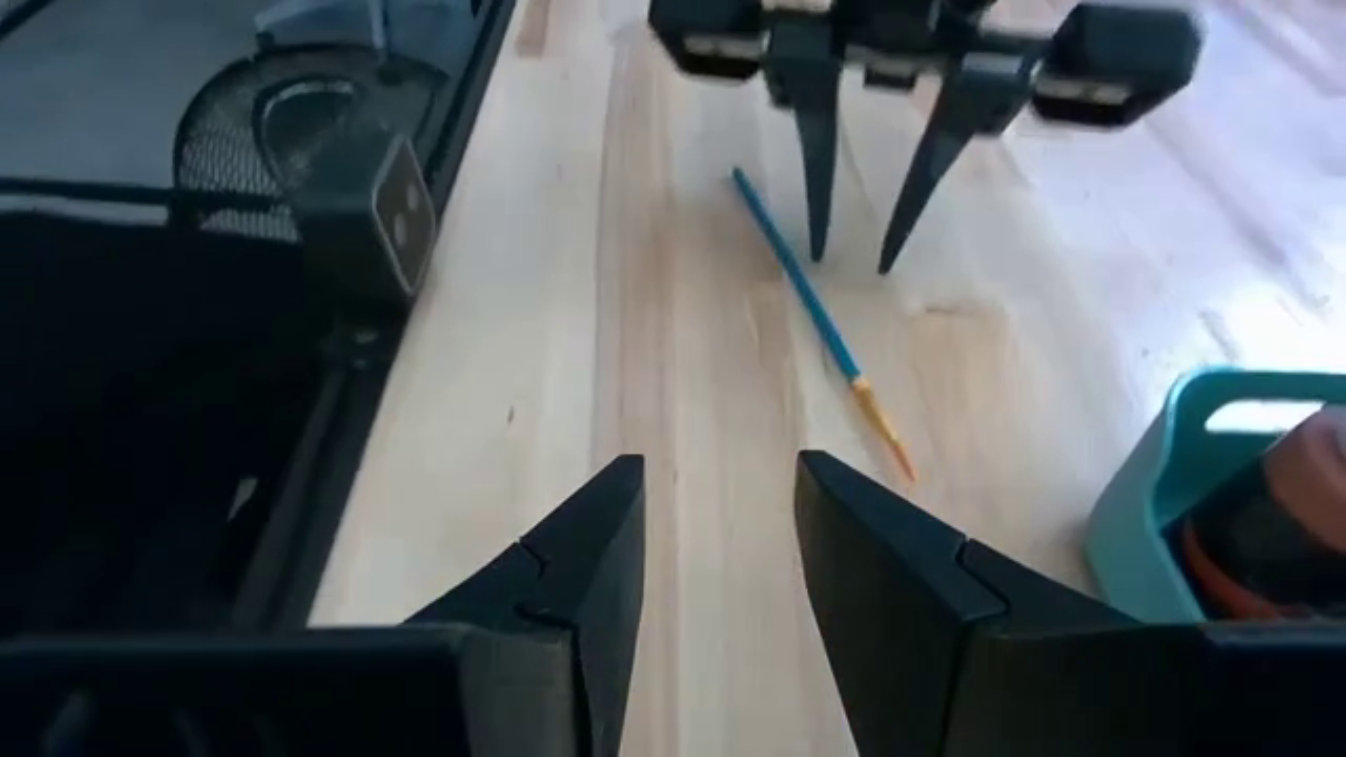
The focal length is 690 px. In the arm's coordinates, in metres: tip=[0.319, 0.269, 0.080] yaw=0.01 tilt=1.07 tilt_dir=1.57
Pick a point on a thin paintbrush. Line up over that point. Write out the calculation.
Thin paintbrush: pixel (863, 390)
Where the gripper would land: (706, 671)
Offset right in the image ≈ 0.058 m
Offset up in the image ≈ 0.095 m
Image right, in the arm's axes = (cos(yaw), sin(yaw)) = (cos(0.01), sin(0.01)) = (1.000, 0.010)
Image up, in the arm's axes = (-sin(yaw), cos(yaw)) = (-0.010, 1.000)
Move = offset right · image right + offset up · image up = 0.058 · (1.000, 0.010) + 0.095 · (-0.010, 1.000) = (0.057, 0.096) m
New position = tip + move = (0.319, 0.269) + (0.057, 0.096) = (0.376, 0.365) m
Distance to move = √(0.057² + 0.096²) = 0.112 m
Lined up to begin with (within 0.02 m)? 0.112 ≥ 0.02, so no
